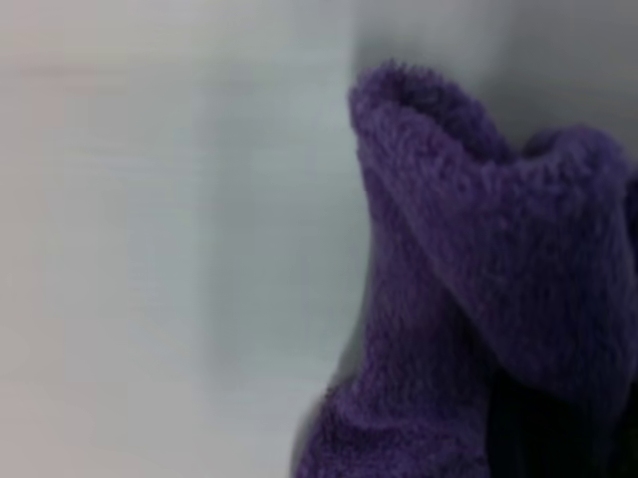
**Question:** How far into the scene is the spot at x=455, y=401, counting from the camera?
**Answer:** about 0.127 m

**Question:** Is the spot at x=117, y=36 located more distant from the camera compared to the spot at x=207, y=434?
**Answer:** nope

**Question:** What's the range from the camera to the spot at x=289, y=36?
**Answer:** about 0.121 m

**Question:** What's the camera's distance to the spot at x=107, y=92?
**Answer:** about 0.127 m

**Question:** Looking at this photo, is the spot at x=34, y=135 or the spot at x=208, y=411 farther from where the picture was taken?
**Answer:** the spot at x=208, y=411

